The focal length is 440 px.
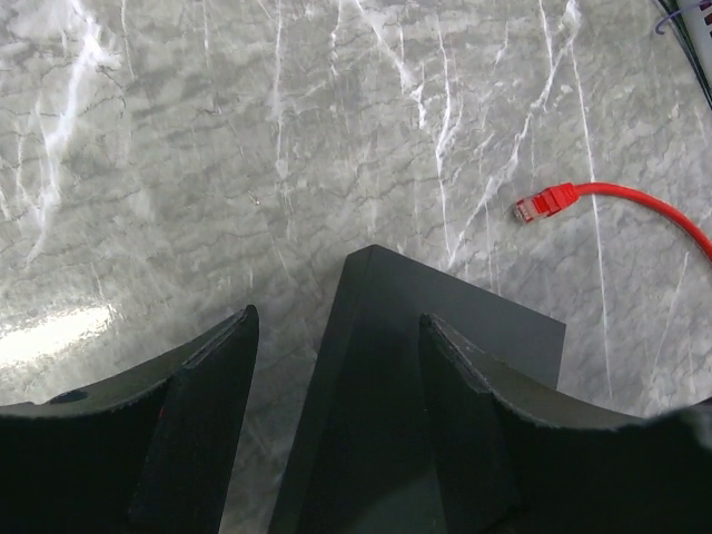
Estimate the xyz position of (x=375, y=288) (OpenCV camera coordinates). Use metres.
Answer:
(0.007, 0.006, 0.146)

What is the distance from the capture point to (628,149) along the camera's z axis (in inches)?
10.53

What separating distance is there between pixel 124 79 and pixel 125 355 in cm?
9.7

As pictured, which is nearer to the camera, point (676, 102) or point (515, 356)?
point (515, 356)

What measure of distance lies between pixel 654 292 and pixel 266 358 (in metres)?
0.235

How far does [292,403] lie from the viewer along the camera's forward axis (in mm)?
162

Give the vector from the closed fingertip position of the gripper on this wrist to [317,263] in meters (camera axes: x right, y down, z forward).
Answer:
(-0.009, -0.020, 0.025)

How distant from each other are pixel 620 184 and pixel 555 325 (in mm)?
127

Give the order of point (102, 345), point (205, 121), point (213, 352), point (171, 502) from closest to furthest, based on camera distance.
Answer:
point (171, 502)
point (213, 352)
point (102, 345)
point (205, 121)

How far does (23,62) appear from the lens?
0.467ft

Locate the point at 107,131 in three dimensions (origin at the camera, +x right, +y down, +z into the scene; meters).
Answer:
(-0.086, -0.048, 0.150)

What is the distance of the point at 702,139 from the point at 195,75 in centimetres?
33.7

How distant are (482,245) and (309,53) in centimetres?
11.7

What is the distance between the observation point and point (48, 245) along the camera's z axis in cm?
13.8

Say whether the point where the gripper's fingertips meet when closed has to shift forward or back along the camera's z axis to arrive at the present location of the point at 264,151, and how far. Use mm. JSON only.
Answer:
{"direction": "forward", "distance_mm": 22}

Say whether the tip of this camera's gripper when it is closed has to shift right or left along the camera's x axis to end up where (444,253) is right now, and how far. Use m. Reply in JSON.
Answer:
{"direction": "right", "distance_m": 0.047}

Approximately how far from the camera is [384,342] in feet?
0.471

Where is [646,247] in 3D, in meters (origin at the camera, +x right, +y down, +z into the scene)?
(0.178, -0.014, 0.262)

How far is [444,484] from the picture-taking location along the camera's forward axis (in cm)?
11.0

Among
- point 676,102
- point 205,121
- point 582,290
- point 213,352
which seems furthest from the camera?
point 676,102

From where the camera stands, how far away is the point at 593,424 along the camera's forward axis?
0.196 ft

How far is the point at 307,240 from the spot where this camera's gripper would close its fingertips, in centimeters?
4.0

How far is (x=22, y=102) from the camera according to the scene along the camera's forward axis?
140 millimetres

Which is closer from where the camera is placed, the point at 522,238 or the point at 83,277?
the point at 83,277

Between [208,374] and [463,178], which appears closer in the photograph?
[208,374]

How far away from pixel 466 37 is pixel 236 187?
0.149 metres

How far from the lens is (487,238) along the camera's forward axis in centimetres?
21.2
